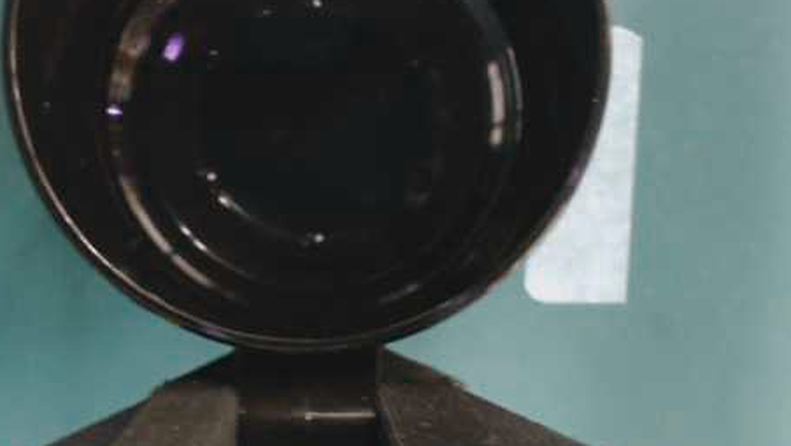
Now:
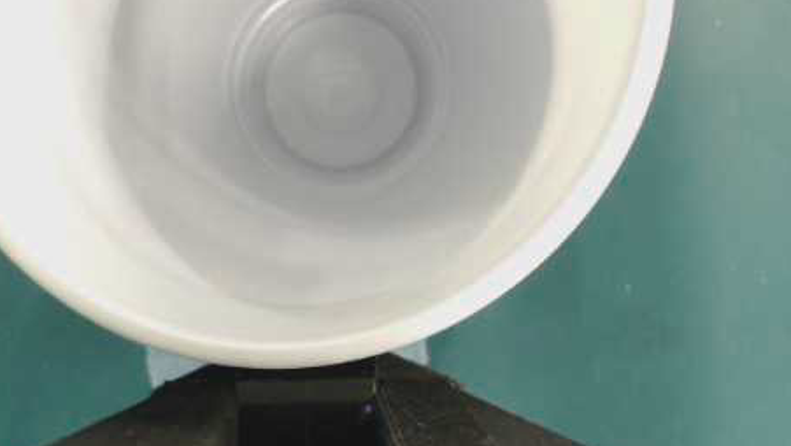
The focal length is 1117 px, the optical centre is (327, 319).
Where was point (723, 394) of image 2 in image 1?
out of view
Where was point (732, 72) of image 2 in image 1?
out of view
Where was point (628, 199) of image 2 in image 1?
out of view
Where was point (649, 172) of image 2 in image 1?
out of view
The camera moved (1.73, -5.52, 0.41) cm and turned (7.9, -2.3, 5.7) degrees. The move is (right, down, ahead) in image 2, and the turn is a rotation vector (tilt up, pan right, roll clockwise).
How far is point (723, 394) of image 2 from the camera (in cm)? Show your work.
Same point in image 1: out of view, so can't triangulate
Depth ≈ 19.0 cm
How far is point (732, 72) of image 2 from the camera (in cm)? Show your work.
Same point in image 1: out of view, so can't triangulate
Depth ≈ 19.4 cm
